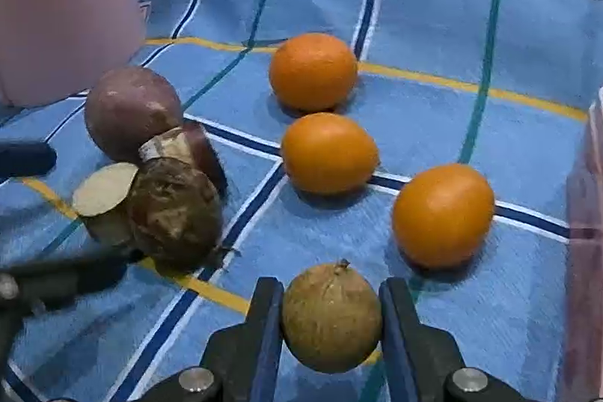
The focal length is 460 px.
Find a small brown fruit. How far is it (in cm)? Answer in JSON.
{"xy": [331, 317], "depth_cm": 10.4}
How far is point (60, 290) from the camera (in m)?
0.126
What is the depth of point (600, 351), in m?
0.099
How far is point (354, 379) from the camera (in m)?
0.136
